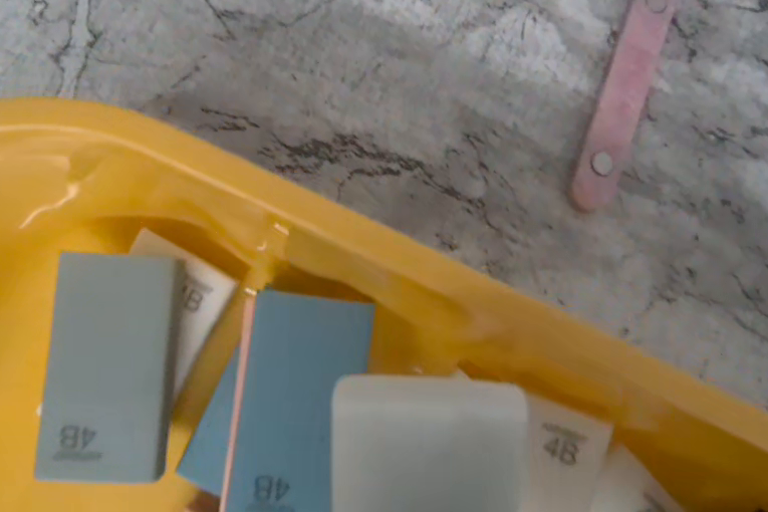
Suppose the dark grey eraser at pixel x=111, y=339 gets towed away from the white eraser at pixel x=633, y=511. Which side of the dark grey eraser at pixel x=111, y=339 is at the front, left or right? Left
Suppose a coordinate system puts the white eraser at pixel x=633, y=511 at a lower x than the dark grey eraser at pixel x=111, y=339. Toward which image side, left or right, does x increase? Left
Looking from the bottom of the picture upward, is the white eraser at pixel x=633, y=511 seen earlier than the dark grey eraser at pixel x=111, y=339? Yes
